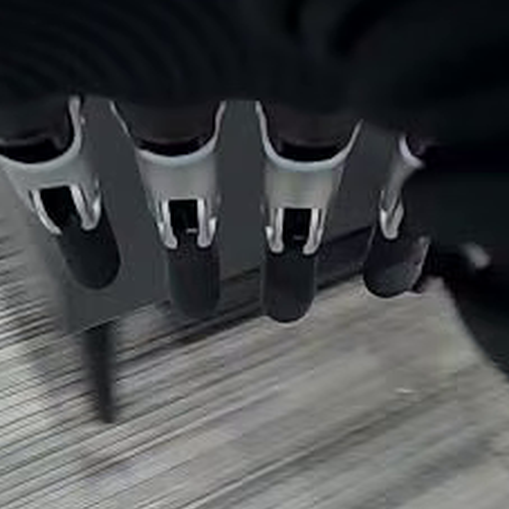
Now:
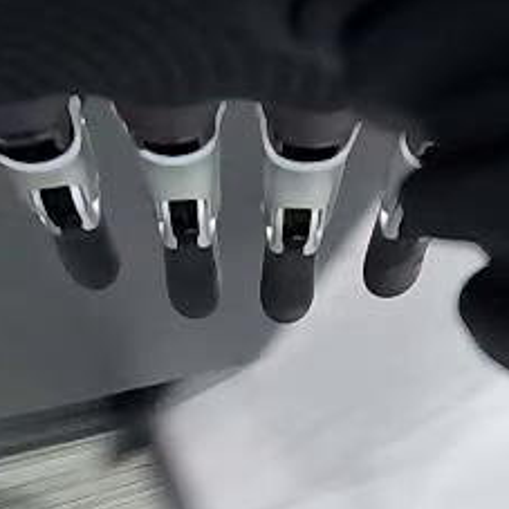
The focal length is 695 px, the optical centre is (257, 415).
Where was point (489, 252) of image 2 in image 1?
on the gripper
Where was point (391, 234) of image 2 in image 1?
on the gripper
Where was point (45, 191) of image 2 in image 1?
on the gripper
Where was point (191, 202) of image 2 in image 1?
on the gripper
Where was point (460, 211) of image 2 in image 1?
on the gripper
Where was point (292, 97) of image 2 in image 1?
on the gripper
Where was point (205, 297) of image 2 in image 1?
on the gripper
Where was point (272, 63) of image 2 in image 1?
on the gripper
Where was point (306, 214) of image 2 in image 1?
on the gripper
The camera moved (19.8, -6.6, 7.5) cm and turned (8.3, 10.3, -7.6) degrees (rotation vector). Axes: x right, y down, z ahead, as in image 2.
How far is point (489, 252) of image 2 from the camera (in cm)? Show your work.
Match in image 1: it moves with the camera, so can't triangulate
Estimated depth ~ 6.9 cm
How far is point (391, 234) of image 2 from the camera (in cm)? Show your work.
Match in image 1: it moves with the camera, so can't triangulate
Estimated depth ~ 13.5 cm
